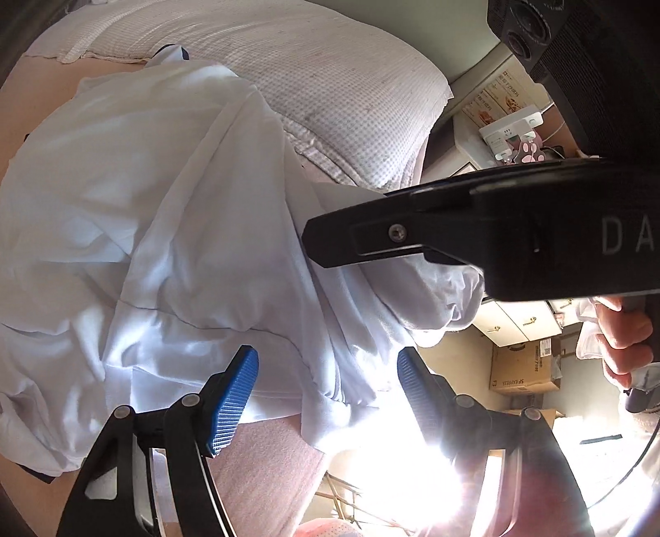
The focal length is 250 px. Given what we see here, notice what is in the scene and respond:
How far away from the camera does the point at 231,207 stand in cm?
12.6

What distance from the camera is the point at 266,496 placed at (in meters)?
0.12

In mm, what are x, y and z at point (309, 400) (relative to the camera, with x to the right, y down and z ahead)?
(-8, 67, 132)

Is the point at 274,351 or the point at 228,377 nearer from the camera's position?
the point at 228,377

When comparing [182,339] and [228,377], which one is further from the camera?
[182,339]

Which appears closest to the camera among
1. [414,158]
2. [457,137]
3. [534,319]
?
[414,158]

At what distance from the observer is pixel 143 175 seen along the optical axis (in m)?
0.11

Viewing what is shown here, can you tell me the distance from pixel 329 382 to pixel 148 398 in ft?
0.35

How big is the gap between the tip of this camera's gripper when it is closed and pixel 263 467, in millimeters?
96

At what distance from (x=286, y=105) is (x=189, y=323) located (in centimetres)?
21.2

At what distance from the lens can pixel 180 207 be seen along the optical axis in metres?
0.12

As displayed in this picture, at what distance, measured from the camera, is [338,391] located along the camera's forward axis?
0.13m

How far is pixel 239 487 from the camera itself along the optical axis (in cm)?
11.8

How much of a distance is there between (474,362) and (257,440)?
122.2 cm

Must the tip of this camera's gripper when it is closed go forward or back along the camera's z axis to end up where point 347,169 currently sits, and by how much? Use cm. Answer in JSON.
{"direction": "forward", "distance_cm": 9.3}

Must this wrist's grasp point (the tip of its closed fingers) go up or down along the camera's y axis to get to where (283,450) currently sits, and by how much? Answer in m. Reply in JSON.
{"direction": "down", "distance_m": 0.077}

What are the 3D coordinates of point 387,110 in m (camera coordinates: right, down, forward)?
(0.070, -0.187, 0.231)

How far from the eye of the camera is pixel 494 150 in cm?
42.0

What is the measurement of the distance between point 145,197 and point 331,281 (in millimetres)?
117

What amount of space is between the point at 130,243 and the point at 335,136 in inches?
7.66

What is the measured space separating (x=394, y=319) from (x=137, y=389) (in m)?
0.15

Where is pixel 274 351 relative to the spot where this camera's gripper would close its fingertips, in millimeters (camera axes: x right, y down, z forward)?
(-27, 4, 3)

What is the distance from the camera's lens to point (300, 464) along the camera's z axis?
14.1 cm

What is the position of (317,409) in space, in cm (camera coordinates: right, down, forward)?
(-0.4, 7.3, 13.1)

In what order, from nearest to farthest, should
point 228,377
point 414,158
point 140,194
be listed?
point 228,377
point 140,194
point 414,158

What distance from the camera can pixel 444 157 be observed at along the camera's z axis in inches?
17.06

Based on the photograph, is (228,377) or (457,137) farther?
(457,137)
